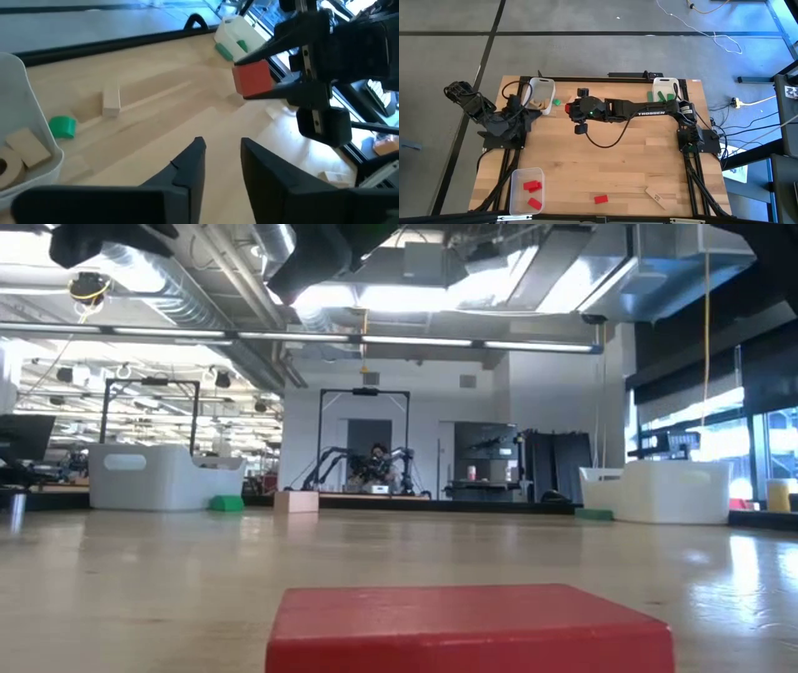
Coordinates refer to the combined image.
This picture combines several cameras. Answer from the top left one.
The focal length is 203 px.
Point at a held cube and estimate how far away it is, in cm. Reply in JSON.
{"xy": [253, 78], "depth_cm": 19.8}
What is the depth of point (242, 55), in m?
0.689
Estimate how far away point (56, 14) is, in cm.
157.4
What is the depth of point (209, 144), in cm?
46.8
